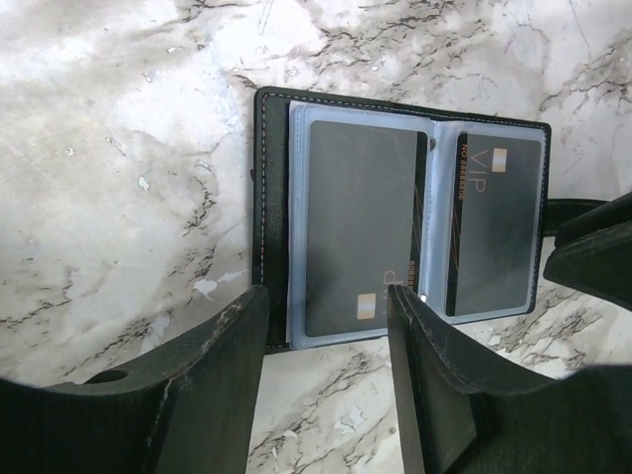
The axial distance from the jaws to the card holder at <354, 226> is 4 centimetres.
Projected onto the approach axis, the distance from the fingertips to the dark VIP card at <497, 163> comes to 8 centimetres.
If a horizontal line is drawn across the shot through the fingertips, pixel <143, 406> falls below it.
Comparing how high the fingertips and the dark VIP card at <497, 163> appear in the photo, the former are lower.
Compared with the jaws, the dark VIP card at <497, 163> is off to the right.
